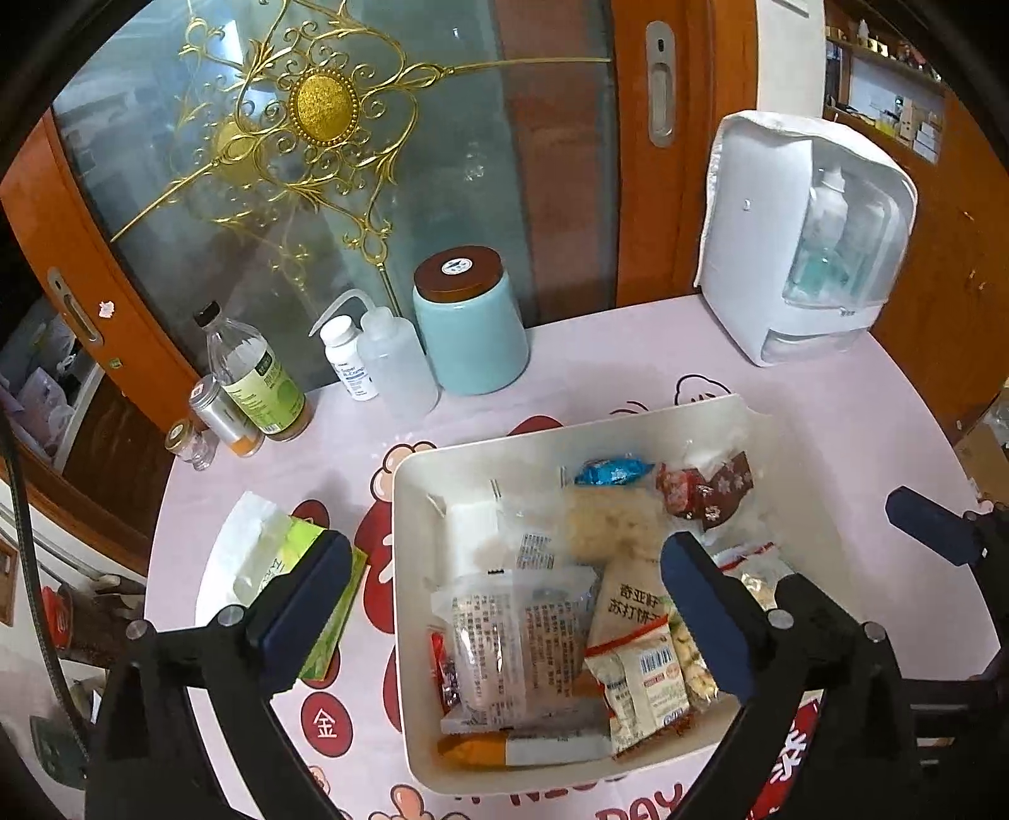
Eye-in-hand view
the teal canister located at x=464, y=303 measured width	0.098 m
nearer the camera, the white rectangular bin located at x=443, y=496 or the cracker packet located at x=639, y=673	the cracker packet
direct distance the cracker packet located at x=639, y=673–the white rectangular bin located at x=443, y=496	0.218 m
